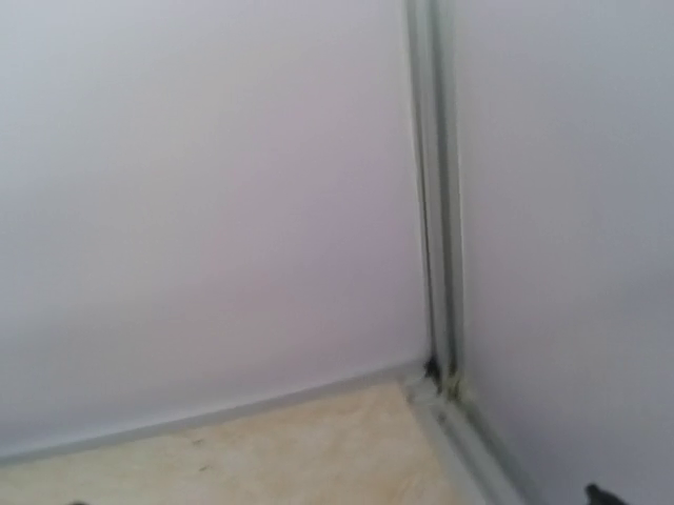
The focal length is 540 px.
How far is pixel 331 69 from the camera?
43.4 centimetres

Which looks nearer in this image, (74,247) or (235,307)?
(74,247)

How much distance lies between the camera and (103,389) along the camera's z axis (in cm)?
49.5

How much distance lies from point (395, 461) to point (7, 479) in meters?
0.36

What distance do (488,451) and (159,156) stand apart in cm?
38.1

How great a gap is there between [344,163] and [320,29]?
11.6 centimetres

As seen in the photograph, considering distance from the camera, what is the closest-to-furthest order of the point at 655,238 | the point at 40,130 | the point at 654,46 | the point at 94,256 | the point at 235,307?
the point at 654,46 → the point at 655,238 → the point at 40,130 → the point at 94,256 → the point at 235,307

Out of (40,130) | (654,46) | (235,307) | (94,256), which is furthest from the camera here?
(235,307)

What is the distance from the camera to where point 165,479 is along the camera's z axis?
1.421 ft

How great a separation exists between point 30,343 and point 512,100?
464mm

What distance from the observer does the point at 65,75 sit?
0.39 meters

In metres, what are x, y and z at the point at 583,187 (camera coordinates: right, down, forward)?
(0.149, -0.039, 0.299)

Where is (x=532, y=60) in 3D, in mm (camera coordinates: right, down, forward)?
(129, -124, 322)

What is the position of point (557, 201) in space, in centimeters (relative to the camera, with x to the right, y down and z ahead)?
(14.6, -3.3, 33.0)

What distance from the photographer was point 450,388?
53.9 centimetres

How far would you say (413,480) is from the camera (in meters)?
0.40

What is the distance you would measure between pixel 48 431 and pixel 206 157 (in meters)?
0.33

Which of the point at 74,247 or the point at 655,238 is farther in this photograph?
the point at 74,247

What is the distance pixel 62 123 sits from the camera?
1.316 feet

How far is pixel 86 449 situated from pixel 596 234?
1.566 feet

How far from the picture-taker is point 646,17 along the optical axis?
8.66 inches

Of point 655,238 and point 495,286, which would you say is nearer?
point 655,238

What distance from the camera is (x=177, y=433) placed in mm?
487
